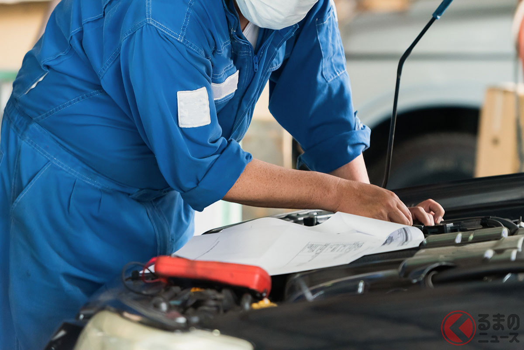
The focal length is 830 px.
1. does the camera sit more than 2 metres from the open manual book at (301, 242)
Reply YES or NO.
NO.
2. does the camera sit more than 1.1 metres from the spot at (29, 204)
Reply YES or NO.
YES.
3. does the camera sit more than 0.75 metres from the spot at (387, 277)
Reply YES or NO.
YES.
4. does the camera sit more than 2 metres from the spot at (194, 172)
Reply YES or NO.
NO.
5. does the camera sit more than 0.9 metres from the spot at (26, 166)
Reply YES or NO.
YES.
